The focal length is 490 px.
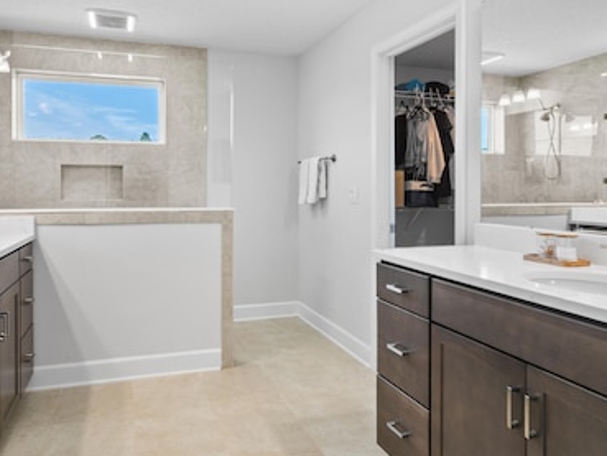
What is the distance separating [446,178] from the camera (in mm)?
3914

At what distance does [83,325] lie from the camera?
2914mm

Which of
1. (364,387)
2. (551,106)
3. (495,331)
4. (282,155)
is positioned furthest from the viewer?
(282,155)

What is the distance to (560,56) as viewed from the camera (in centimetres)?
194

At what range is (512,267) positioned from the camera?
170 centimetres

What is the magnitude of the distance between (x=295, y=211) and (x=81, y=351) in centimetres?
217

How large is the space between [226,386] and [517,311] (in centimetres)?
202

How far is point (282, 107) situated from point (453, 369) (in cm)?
324

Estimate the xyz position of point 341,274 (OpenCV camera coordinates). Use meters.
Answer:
(0.27, 0.32, 3.67)

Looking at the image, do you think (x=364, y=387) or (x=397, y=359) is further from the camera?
(x=364, y=387)

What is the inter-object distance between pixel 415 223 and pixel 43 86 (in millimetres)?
3256

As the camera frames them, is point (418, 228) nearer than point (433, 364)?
No

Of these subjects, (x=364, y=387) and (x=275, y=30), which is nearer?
(x=364, y=387)

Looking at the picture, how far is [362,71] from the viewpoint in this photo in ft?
10.7

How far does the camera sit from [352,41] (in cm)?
338

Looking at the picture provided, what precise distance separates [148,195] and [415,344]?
2.95m

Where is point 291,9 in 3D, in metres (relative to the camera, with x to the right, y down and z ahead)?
(-0.08, -1.49, 3.24)

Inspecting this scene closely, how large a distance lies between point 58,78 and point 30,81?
21 centimetres

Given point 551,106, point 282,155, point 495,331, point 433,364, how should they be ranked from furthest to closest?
point 282,155, point 551,106, point 433,364, point 495,331

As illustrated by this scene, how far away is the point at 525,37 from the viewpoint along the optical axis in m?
2.02

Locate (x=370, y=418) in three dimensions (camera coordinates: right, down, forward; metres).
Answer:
(0.33, 0.94, 2.58)

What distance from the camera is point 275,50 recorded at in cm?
418

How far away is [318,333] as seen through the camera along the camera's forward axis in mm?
4008
